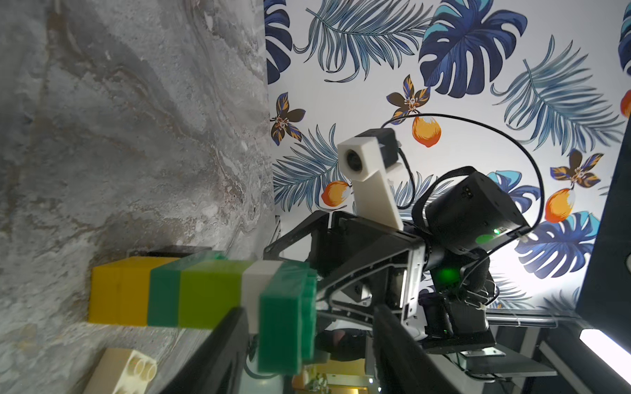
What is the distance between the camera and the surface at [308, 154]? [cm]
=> That's 68.2cm.
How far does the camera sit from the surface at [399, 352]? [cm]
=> The camera is 7.2cm from the surface at [399, 352].
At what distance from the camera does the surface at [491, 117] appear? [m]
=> About 0.637m from the camera.
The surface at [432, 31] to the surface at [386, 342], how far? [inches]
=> I get 28.3in.
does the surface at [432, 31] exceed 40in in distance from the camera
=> no
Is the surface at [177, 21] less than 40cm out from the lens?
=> yes
